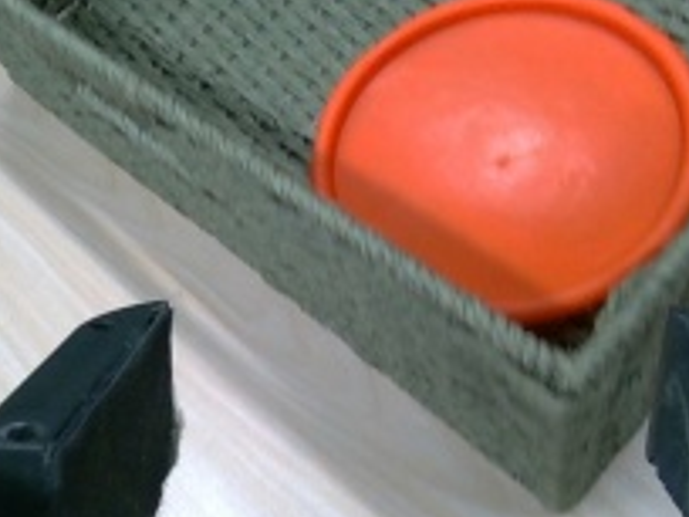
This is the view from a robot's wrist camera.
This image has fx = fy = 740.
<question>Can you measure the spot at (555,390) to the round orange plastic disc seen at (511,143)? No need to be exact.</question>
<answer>Around 16 centimeters.</answer>
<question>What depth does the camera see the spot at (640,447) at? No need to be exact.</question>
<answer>Around 24 centimeters.</answer>
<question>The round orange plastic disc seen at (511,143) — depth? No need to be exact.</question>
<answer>Around 28 centimeters.</answer>
